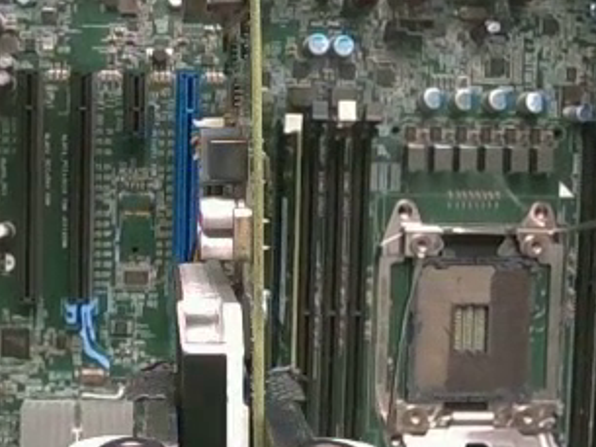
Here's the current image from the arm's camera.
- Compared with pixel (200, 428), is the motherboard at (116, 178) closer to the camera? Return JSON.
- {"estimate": false}
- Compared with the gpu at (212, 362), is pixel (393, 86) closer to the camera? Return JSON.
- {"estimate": false}
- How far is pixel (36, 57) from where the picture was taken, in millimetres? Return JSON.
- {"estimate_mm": 285}
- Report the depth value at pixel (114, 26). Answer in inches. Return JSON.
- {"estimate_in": 11.4}
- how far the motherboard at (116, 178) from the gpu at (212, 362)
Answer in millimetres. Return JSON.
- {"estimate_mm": 185}
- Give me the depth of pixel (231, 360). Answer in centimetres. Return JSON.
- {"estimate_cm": 12.7}
